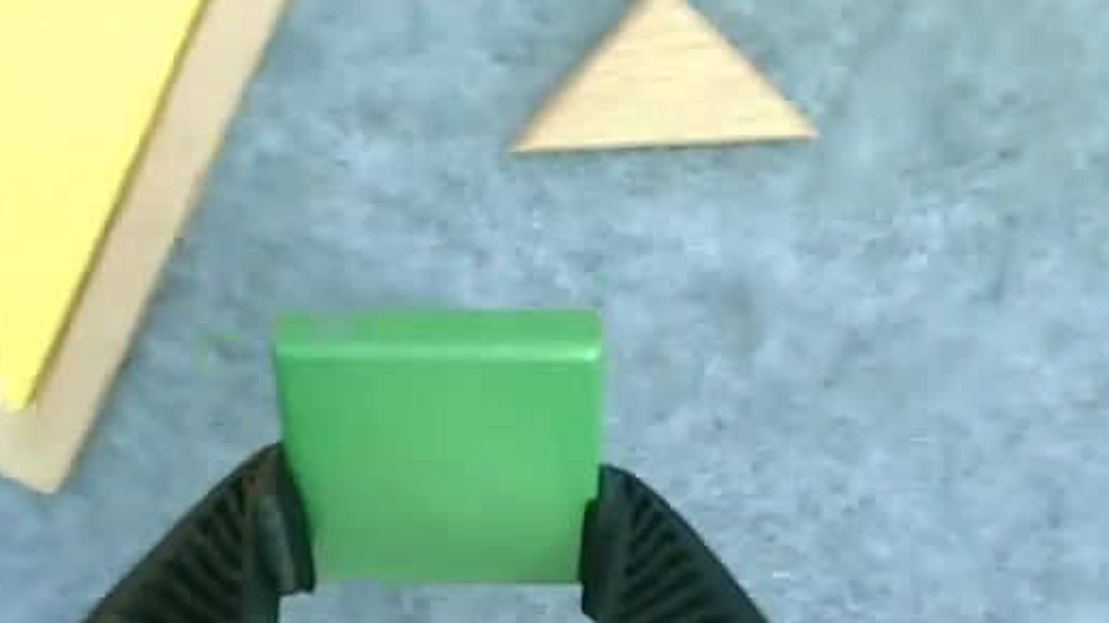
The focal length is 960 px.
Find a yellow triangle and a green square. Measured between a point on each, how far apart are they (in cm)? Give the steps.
Yellow triangle: pixel (22, 138), depth ≈ 15.0 cm
Green square: pixel (437, 437), depth ≈ 11.2 cm
Gap across the image ≈ 7.7 cm
Depth gap = 15.0 − 11.2 = 3.8 cm
Distance = √(gap across the image² + depth gap²) = √(7.7² + 3.8²) = 8.6 cm
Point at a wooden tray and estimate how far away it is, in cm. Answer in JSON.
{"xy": [251, 7], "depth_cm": 14.1}
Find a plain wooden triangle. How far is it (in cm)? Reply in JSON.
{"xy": [662, 82], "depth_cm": 14.3}
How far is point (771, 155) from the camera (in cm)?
15.7
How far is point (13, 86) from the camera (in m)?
0.146
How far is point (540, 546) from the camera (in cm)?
11.9
